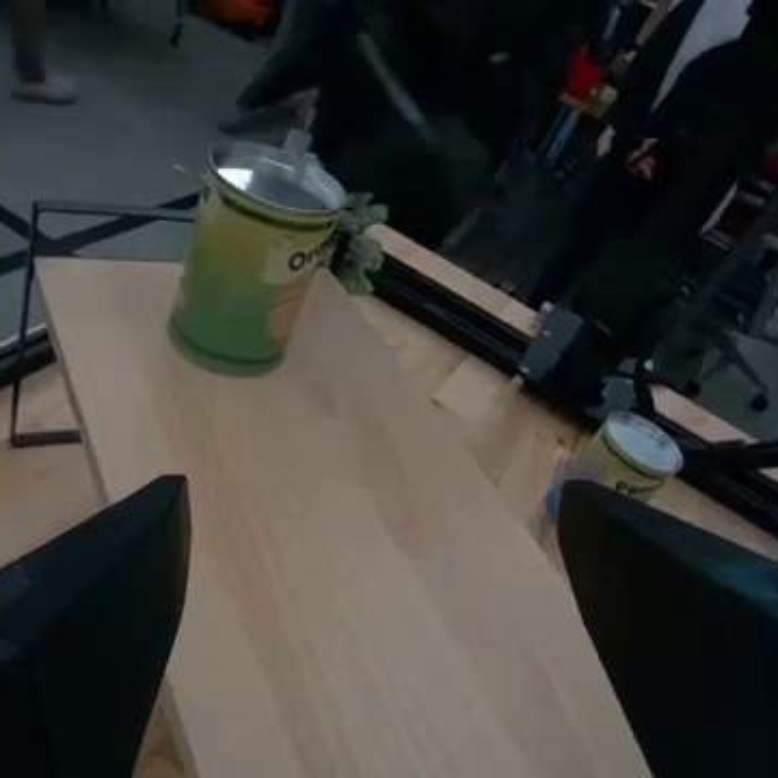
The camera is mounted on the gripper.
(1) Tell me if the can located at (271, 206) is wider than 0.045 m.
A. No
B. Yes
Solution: B. Yes
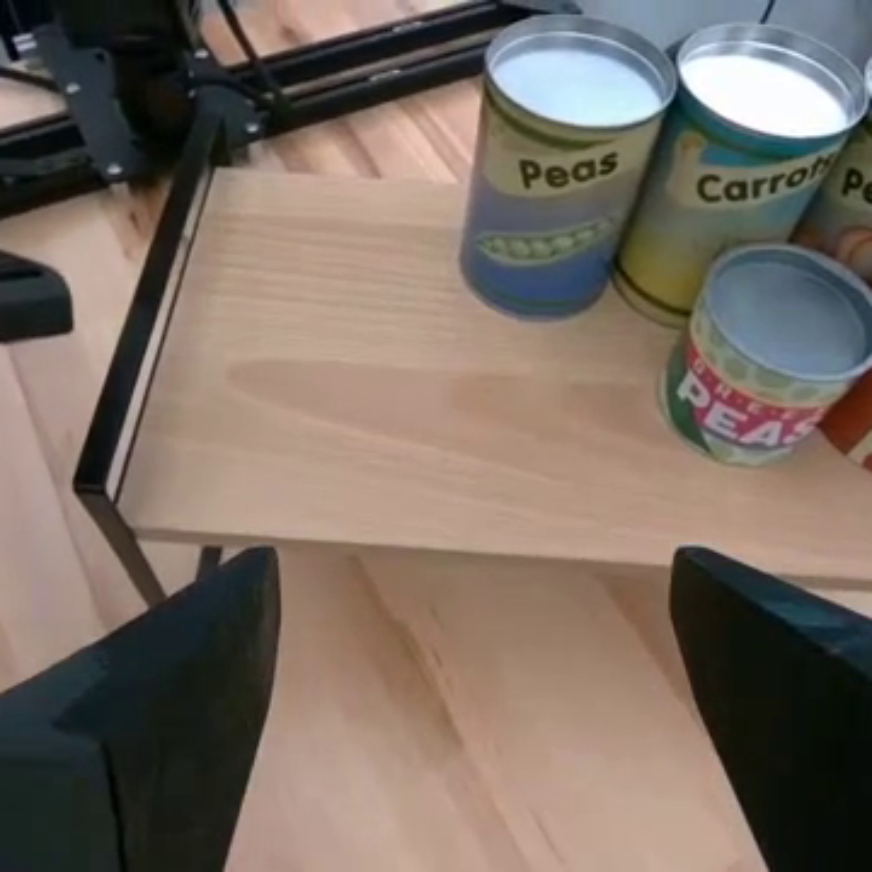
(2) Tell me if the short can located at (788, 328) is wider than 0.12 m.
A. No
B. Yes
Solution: A. No
